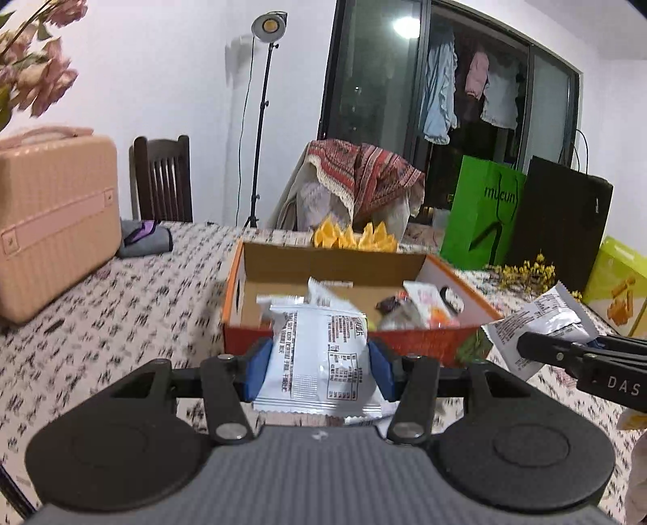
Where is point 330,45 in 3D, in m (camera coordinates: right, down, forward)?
(0.066, -1.482, 1.603)

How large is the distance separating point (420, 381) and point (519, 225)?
2.480 feet

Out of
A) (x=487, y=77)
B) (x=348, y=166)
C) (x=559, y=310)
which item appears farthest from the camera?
(x=487, y=77)

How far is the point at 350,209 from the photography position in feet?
3.804

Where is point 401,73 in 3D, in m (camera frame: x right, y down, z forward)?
(0.574, -1.394, 1.771)

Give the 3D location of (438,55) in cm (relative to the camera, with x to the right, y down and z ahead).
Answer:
(106.5, -195.1, 208.8)

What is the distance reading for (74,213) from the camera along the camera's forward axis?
0.342m

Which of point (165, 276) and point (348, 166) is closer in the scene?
point (165, 276)

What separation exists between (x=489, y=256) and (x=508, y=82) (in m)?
2.884

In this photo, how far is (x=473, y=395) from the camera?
7.3 cm

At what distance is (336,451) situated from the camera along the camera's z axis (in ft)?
0.177

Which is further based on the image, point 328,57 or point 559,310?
point 328,57

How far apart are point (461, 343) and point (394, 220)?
42.63 inches

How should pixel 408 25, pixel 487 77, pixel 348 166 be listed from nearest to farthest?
pixel 348 166 < pixel 408 25 < pixel 487 77

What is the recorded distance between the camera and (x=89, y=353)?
0.265 m

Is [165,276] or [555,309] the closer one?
[555,309]

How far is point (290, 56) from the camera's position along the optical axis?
1.543m

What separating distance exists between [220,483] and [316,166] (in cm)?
124.9

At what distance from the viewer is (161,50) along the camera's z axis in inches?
27.39

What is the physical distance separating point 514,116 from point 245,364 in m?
3.506

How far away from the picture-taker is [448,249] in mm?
717

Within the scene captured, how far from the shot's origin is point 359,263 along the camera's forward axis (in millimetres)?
504

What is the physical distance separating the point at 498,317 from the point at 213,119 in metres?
1.606
